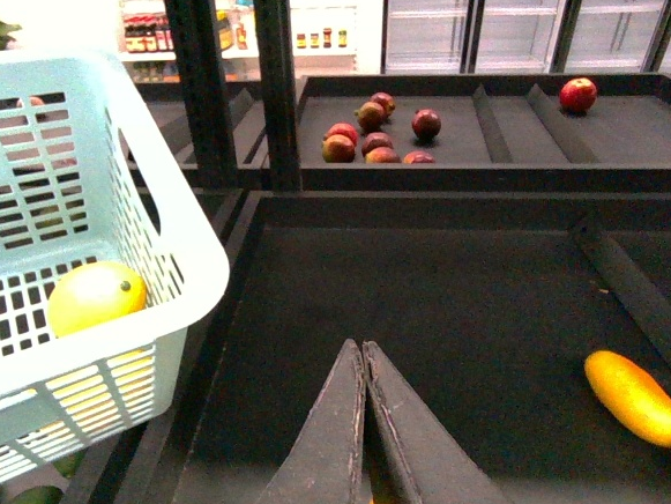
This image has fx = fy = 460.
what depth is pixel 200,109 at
82.0 cm, roughly.

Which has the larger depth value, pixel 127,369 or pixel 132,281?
That would be pixel 132,281.

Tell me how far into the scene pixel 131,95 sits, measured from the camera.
The camera is 32.0 cm from pixel 131,95.

